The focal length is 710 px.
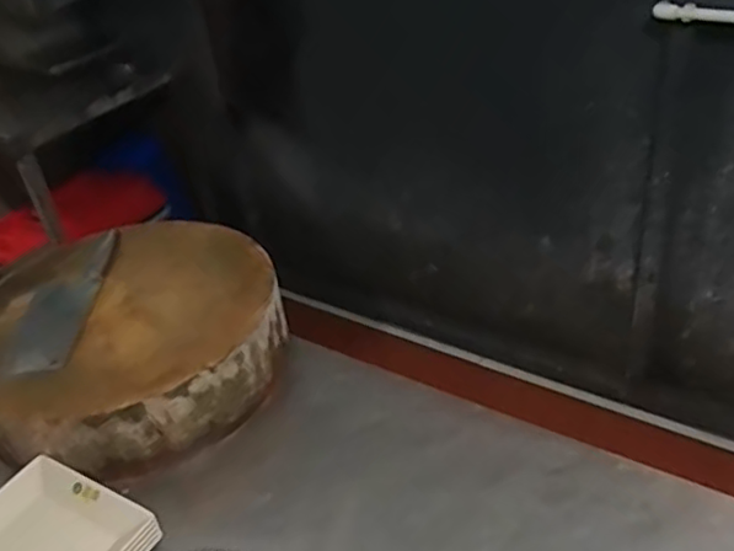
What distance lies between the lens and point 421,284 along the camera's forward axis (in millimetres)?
2179

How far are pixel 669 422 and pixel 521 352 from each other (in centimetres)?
45.8

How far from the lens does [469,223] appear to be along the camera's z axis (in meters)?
2.049

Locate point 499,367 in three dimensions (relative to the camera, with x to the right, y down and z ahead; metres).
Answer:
(0.423, 0.291, 2.255)

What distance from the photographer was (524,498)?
753mm

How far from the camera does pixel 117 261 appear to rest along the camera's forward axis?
42.33 inches

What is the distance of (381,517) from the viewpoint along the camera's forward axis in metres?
0.762

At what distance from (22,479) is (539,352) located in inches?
62.36

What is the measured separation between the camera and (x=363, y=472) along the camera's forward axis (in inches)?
32.02

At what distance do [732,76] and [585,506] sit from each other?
1011 millimetres

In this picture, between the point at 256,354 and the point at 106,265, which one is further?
the point at 106,265

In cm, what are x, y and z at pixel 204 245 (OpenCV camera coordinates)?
(-23.9, -4.5, 105.7)

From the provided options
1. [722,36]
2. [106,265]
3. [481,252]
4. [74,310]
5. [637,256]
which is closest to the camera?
[74,310]

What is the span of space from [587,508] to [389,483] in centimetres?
21.3

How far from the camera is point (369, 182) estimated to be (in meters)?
2.117

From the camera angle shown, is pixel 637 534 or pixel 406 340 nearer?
pixel 637 534

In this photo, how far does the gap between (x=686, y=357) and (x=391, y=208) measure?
0.903m

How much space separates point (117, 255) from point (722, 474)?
1.602 metres

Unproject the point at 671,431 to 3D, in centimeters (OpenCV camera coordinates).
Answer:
(85.7, 43.7, 197.7)

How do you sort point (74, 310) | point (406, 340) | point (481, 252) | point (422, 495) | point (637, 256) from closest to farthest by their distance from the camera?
point (422, 495) → point (74, 310) → point (637, 256) → point (481, 252) → point (406, 340)

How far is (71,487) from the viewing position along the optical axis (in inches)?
31.09

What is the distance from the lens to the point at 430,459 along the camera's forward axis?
80.6cm

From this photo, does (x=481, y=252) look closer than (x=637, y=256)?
No
